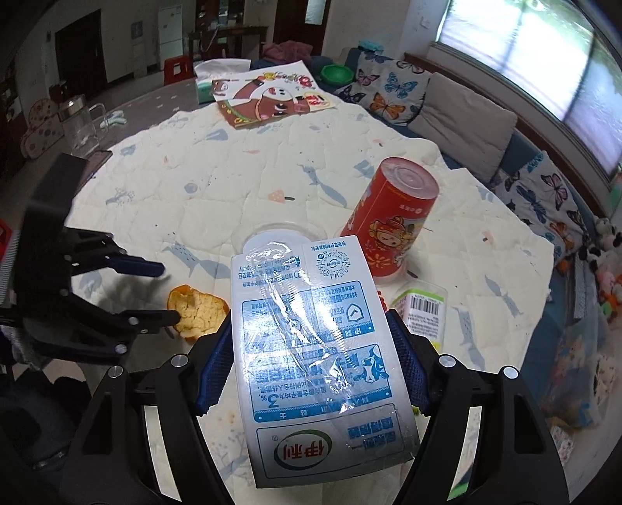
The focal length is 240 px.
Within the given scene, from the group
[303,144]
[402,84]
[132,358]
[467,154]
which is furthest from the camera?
[402,84]

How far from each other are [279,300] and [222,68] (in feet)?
2.12

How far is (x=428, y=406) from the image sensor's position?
61mm

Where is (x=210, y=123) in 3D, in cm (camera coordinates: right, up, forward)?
(-21.0, 26.2, 41.0)

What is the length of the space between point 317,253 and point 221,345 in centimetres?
5.9

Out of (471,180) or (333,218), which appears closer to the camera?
(333,218)

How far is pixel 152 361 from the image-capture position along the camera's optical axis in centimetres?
17.0

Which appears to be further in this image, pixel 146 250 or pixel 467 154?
pixel 467 154

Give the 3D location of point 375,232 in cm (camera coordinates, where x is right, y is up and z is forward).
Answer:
(5.4, 1.6, 20.4)

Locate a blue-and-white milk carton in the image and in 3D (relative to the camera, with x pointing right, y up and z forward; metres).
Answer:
[311,349], at (-0.001, -0.038, 0.087)

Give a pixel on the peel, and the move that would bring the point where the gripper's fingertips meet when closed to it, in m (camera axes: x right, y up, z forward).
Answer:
[200,306], offset (-0.109, -0.017, 0.079)

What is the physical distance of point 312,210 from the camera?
301 millimetres

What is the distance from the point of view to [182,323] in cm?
19.0

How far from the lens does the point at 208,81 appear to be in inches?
17.72

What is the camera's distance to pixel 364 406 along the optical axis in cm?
7.4

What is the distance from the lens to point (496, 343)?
222 mm

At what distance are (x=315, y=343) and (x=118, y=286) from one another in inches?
9.78

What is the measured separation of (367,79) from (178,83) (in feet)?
4.05

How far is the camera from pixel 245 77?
44.1cm
